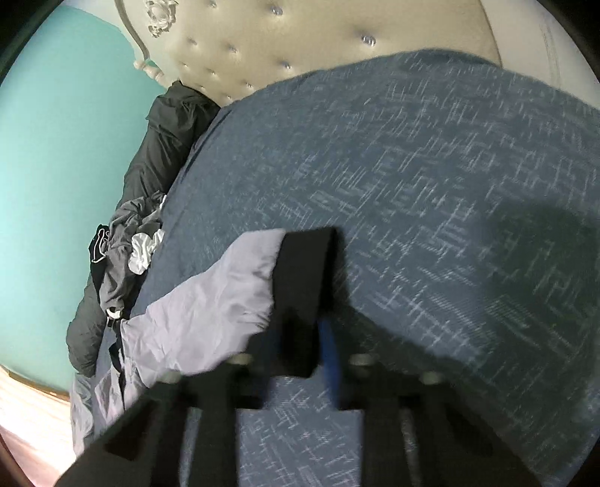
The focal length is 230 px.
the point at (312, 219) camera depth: 16.6 cm
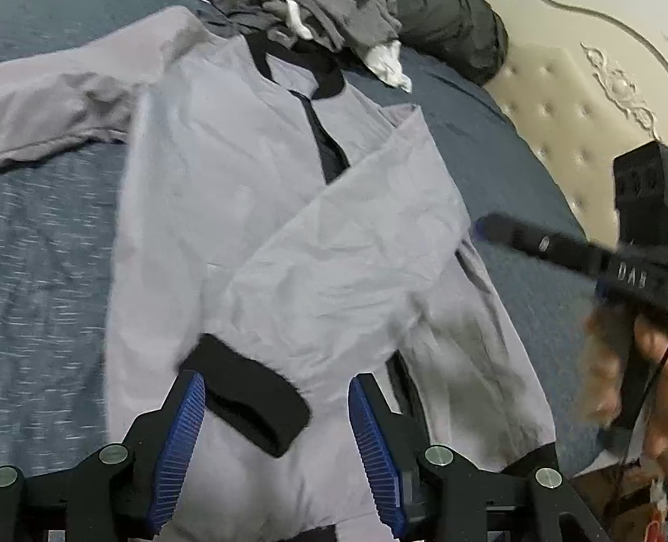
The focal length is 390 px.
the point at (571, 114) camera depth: 86.6 cm
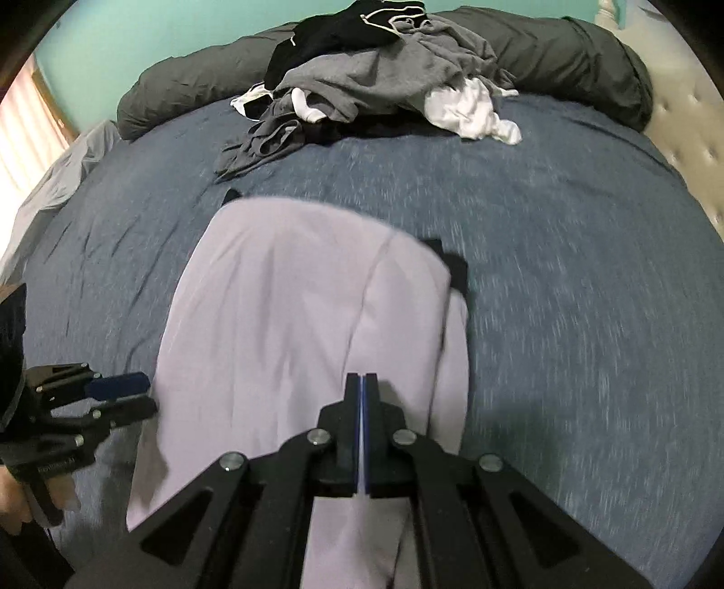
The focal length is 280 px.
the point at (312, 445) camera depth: 7.2 cm
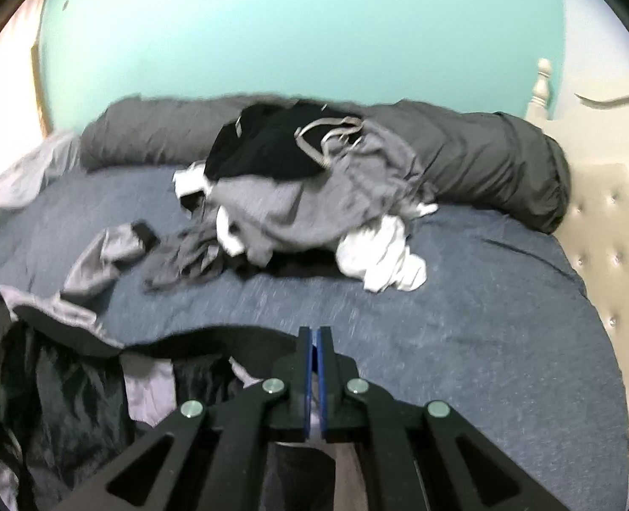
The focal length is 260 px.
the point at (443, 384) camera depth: 26.9 cm
